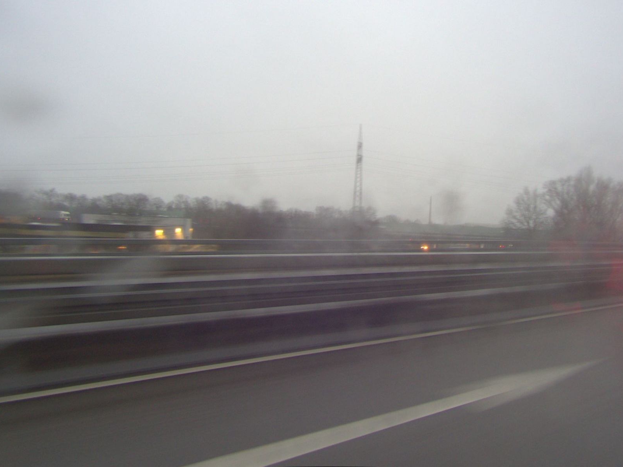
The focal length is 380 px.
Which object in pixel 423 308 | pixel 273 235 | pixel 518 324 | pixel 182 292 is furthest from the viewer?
pixel 273 235

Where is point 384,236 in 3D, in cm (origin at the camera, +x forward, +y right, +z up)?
(1883, 362, -15)

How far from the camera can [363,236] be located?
1831 cm

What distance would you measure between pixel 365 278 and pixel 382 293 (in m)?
0.46

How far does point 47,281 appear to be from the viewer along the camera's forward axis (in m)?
4.89

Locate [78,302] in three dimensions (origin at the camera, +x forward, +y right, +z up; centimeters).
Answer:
(461, -271, -77)

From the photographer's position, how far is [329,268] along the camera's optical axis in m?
6.47

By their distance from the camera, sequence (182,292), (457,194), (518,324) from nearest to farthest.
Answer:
1. (182,292)
2. (518,324)
3. (457,194)

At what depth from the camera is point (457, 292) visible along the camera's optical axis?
8.12m

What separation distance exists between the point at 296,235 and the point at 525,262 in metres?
9.18

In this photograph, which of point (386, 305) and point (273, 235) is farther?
point (273, 235)

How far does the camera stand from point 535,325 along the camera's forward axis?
6.00 metres

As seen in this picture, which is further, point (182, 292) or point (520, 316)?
point (520, 316)

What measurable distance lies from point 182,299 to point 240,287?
0.80 m

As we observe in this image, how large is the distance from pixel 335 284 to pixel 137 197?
3777 cm

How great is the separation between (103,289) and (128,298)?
0.43m

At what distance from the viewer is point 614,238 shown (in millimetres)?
5819

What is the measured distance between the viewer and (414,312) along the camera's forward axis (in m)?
6.63

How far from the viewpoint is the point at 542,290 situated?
9.15 meters

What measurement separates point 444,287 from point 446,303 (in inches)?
13.5

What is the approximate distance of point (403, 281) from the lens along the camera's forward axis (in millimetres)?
6872

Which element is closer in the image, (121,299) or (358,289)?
(121,299)

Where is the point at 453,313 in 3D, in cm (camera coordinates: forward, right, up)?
(677, 255, -138)
